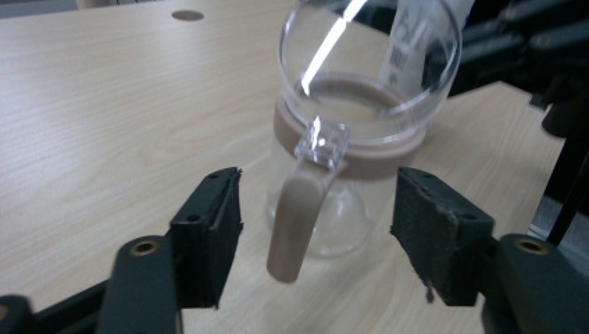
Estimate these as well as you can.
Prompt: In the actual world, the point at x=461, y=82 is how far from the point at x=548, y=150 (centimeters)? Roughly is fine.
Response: 26 cm

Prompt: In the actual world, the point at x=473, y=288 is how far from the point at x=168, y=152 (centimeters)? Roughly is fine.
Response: 23 cm

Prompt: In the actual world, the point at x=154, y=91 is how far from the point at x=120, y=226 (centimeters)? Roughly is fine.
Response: 17 cm

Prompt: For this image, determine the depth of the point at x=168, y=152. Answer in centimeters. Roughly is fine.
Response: 25 cm

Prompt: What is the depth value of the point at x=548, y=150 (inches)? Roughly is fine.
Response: 13 in

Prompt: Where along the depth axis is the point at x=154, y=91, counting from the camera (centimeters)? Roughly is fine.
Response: 31 cm

